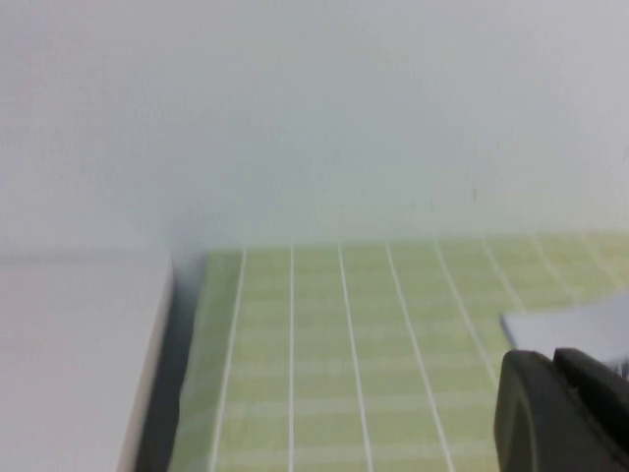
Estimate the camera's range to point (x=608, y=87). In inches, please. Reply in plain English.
From the viewpoint of this photo, point (x=608, y=87) is 22.0 inches away.
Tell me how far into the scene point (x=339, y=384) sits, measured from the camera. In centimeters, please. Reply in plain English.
Point (x=339, y=384) lies at roughly 43.6 centimeters from the camera.
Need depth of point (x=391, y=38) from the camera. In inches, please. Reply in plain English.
Point (x=391, y=38) sits 21.0 inches from the camera.
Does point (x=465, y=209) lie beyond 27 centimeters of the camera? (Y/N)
Y.
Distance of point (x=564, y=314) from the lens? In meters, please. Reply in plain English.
In camera coordinates, point (x=564, y=314) has a depth of 0.504 meters.
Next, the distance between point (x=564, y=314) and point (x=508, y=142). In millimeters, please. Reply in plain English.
The distance of point (x=564, y=314) from point (x=508, y=142) is about 178 millimeters.
